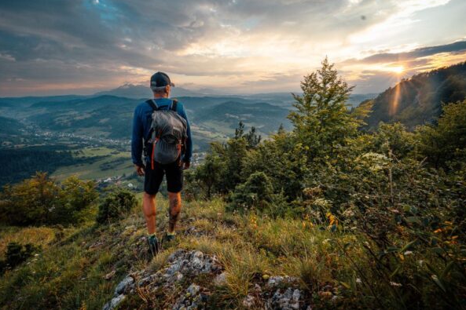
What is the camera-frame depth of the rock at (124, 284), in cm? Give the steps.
Opposite edges: (131, 275), (115, 294)
Actual size across the view ~ 38.6 cm
Size in the image = sqrt((131 - 115)**2 + (294 - 275)**2) = 25 px
Focal length ~ 210 px
Distance from the camera = focal length * actual size / size in the image = 210 * 38.6 / 25 = 324.2 cm
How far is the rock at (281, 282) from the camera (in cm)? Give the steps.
Opposite edges: (266, 282), (297, 279)
Actual size across the view ~ 36.2 cm
Size in the image = sqrt((297 - 266)**2 + (282 - 279)**2) = 31 px
Distance from the camera = focal length * actual size / size in the image = 210 * 36.2 / 31 = 245.2 cm
